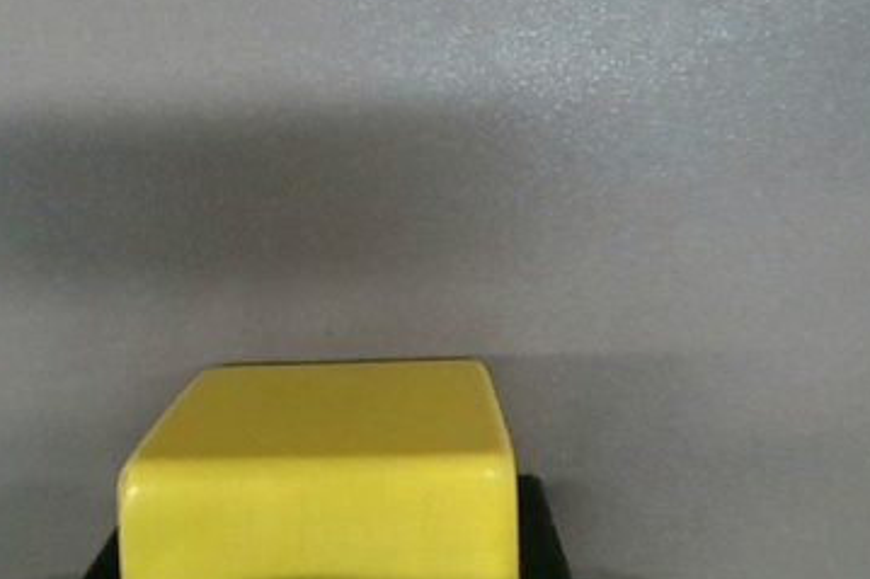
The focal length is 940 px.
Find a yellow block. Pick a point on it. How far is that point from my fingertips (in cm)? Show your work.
Where the fingertips would meet: at (341, 522), depth ≈ 16.4 cm
Yellow block: at (318, 509), depth ≈ 11.2 cm
Forward = object depth − fingertip depth = 11.2 − 16.4 = -5.2 cm
Right of the fingertips ≈ 0.1 cm
Down from the fingertips ≈ -2.0 cm
Total distance = √(forward² + right² + down²) = √((-5.2)² + 0.1² + (-2.0)²) = 5.6 cm
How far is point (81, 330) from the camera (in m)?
0.162
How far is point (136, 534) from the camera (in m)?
0.113
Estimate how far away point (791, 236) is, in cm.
16.1
